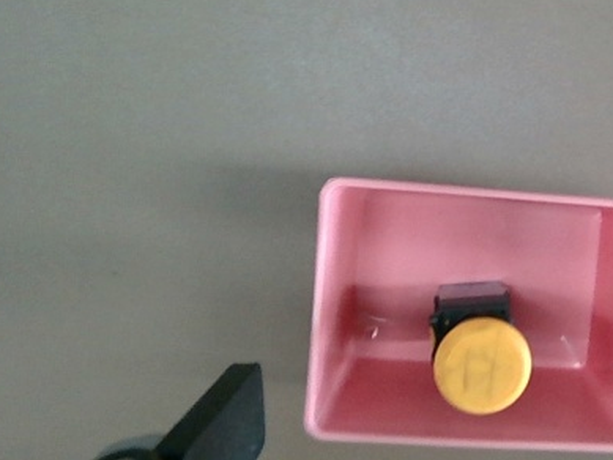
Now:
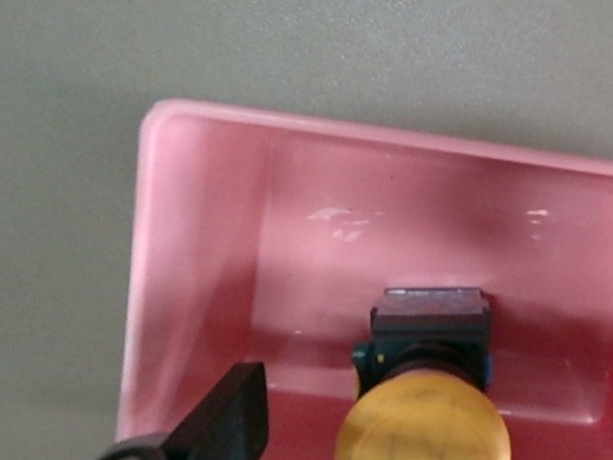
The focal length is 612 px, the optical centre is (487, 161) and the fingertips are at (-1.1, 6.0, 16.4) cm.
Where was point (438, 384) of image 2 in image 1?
[489, 323]
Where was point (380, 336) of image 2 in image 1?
[445, 309]
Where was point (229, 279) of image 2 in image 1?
[348, 285]
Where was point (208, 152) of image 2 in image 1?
[344, 205]
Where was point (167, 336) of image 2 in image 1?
[329, 317]
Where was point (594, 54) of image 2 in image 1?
[565, 126]
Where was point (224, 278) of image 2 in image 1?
[346, 284]
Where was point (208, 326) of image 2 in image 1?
[341, 314]
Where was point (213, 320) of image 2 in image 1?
[343, 311]
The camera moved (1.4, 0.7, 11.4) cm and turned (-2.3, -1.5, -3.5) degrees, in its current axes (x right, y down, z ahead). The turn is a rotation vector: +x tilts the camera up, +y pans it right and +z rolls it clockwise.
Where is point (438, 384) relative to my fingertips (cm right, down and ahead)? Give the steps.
In image 1: (489, 323)
Lens distortion: small
Without the rotation = (489, 323) rotated by (2.3, 1.5, 3.5) degrees = (496, 297)
Parallax in y = 297 - 384 = -87 px
Pixels from centre = 297 - 161 = 136 px
Depth = (focal length * move down - pixels from centre * move ahead) / parallax = (612 * 0.7 - 136 * 11.4) / (-87) = (428.4 - 1550.4) / (-87) = -1122 / (-87) = 12.9 cm
Right of the camera = (x - centre x) * depth / focal length = (438 - 487) * 12.9 / 612 = -1.0 cm
Down from the camera = (y - centre y) * depth / focal length = (384 - 161) * 12.9 / 612 = 4.7 cm
From the fingertips = (right, down, depth) - fingertips = (-1.0, 4.7, 12.9) - (-1.1, 6.0, 16.4) = (0.1, -1.3, -3.5) cm
Between the fingers? maybe
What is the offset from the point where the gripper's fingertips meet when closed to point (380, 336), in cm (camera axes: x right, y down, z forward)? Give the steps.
In image 1: (445, 309)
Lens distortion: small
Without the rotation = (445, 309) rotated by (2.3, 1.5, 3.5) degrees = (453, 281)
Parallax in x = 453 - 380 = 73 px
Pixels from centre = 453 - 487 = -34 px
Depth = (focal length * move right - pixels from centre * move ahead) / parallax = (612 * 1.4 - (-34) * 11.4) / 73 = (856.8 - (-387.6)) / 73 = 1244.4 / 73 = 17.0 cm
Right of the camera = (x - centre x) * depth / focal length = (380 - 487) * 17.0 / 612 = -3.0 cm
Down from the camera = (y - centre y) * depth / focal length = (336 - 161) * 17.0 / 612 = 4.9 cm
From the fingertips = (right, down, depth) - fingertips = (-3.0, 4.9, 17.0) - (-1.1, 6.0, 16.4) = (-1.9, -1.1, 0.6) cm
Between the fingers? maybe
